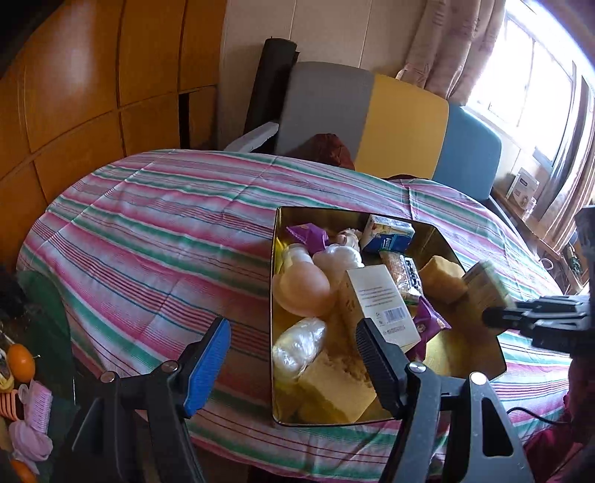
The camera's distance to pixel (335, 357) comes out to 196mm.
Looking through the camera, pixel (302, 259) is about 268mm away.
Seen from the camera, pixel (489, 239) lies at a depth of 454mm.
In this image, the depth of pixel (486, 223) is roughly 463mm.
